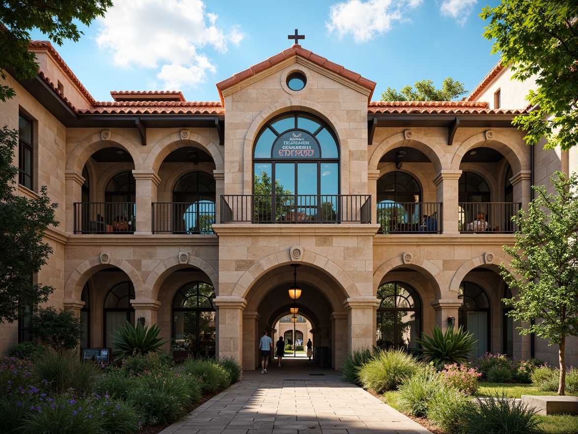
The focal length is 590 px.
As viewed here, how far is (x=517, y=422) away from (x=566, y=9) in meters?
6.17

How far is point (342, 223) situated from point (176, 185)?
7.98m

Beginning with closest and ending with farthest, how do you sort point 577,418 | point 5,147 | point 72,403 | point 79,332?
point 72,403 → point 577,418 → point 5,147 → point 79,332

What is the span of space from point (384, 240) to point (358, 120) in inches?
161

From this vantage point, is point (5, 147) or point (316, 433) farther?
point (5, 147)

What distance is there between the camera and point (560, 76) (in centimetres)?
969

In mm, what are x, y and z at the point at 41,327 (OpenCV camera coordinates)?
(-7148, 3196, 17066)

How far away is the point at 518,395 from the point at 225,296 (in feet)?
28.4

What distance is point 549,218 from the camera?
18418 mm

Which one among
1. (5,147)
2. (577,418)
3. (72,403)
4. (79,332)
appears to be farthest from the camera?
(79,332)

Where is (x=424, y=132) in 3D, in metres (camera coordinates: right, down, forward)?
(4.68, -2.90, 20.37)

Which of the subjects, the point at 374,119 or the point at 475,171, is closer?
the point at 374,119

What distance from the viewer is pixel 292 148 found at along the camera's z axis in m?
19.7

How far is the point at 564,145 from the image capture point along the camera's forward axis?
10388 millimetres

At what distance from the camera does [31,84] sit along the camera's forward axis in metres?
16.7

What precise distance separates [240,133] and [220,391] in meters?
8.42

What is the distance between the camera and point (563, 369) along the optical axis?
12966 millimetres

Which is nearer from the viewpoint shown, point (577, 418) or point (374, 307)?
point (577, 418)

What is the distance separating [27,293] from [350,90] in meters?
12.0

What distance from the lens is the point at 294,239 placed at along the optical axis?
60.2 feet

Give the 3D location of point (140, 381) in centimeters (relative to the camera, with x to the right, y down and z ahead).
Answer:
(-276, 307, 1099)

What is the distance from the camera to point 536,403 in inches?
415

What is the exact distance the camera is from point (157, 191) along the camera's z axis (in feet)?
75.7
